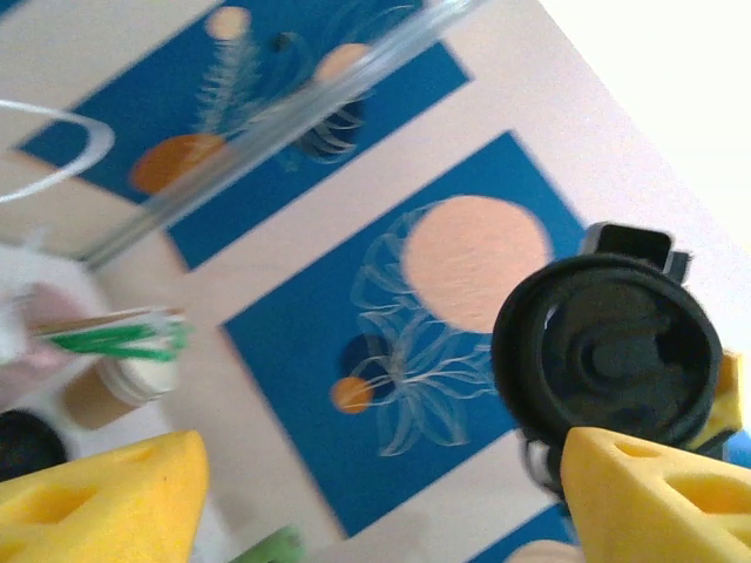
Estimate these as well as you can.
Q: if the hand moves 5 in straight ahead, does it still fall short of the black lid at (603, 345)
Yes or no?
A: No
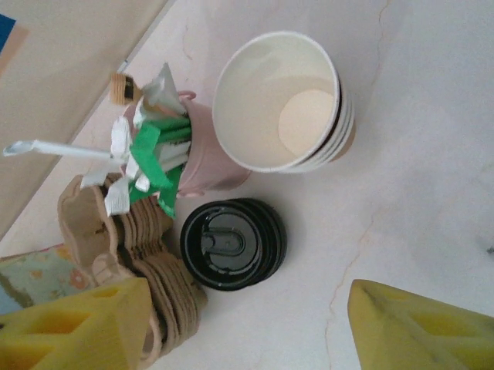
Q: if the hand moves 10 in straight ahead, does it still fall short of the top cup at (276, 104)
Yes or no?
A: No
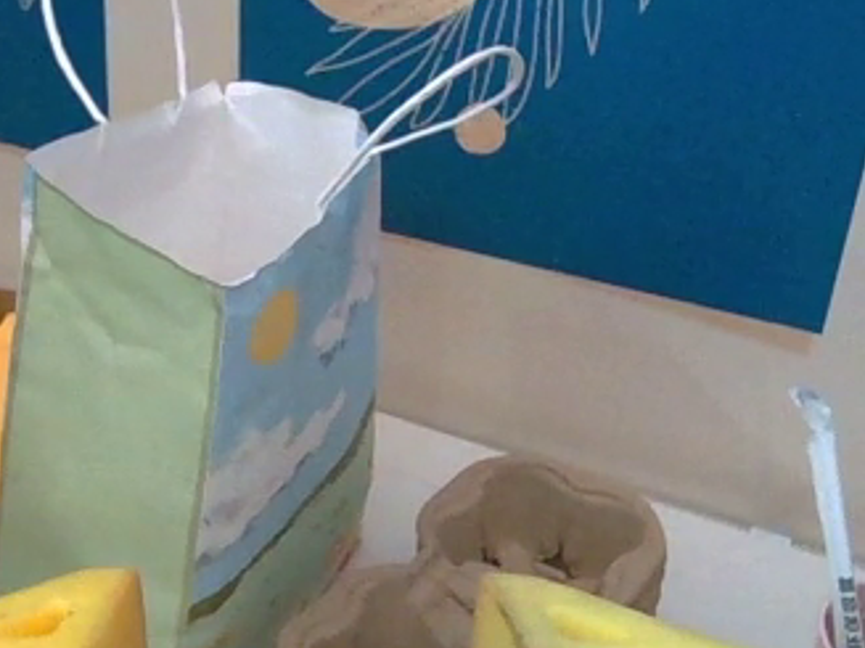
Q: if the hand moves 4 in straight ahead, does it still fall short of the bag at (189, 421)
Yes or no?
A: Yes
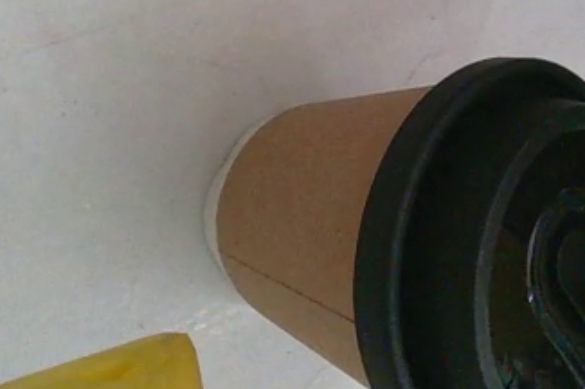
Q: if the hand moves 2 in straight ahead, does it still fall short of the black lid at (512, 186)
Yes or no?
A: No
